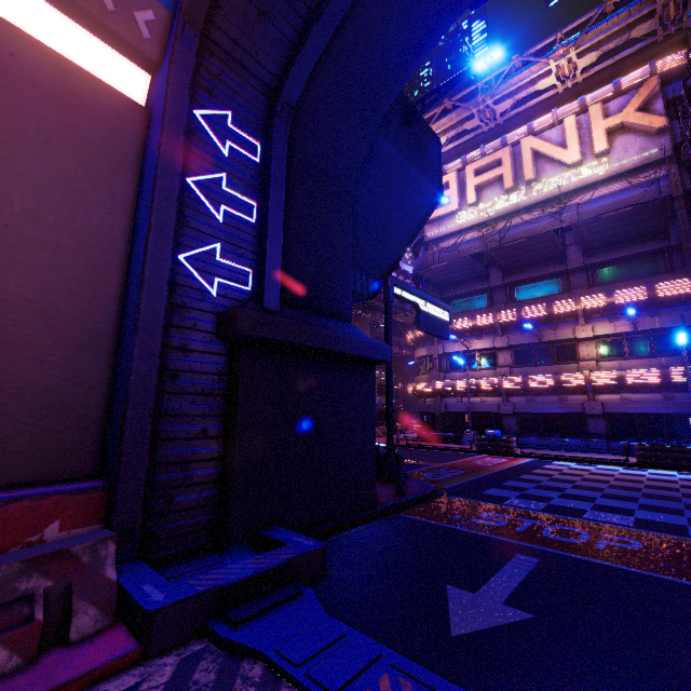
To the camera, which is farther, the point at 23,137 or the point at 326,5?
the point at 326,5

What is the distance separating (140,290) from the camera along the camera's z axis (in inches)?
200

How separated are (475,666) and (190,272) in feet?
20.9

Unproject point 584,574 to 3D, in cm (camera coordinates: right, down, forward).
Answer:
(364, 349, 526)

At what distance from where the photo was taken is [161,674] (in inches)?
126

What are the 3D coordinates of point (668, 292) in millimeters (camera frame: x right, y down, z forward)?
(17593, -2908, 18797)

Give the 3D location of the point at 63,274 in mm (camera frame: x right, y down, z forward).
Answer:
(-4108, -1029, 5027)

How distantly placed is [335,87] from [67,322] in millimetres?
7710

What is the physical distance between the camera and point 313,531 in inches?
258

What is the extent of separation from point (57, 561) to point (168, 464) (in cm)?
186

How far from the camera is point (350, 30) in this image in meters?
7.68

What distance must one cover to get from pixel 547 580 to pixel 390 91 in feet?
36.0

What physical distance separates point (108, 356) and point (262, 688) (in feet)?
15.4

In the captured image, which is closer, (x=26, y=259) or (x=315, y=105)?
(x=26, y=259)

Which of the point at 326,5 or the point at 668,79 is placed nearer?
the point at 326,5

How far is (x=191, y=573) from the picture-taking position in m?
4.74

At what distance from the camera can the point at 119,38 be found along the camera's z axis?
19.0 feet

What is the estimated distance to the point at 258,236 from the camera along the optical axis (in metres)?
7.08

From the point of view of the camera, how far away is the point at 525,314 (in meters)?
23.5

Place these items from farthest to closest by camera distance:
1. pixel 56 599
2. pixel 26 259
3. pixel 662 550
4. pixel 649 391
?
pixel 649 391
pixel 662 550
pixel 26 259
pixel 56 599

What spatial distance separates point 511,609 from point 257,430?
4.41 meters

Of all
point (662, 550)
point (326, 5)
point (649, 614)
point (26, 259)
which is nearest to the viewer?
point (649, 614)

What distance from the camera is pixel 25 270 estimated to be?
471cm
